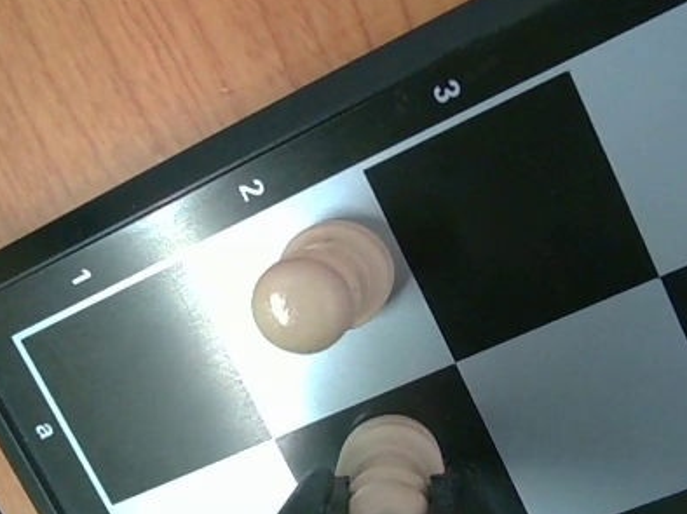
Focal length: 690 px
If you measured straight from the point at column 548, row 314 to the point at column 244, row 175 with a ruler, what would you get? approx. 0.049 m
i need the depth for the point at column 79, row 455 approx. 0.116 m
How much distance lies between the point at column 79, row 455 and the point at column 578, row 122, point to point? approx. 0.095 m
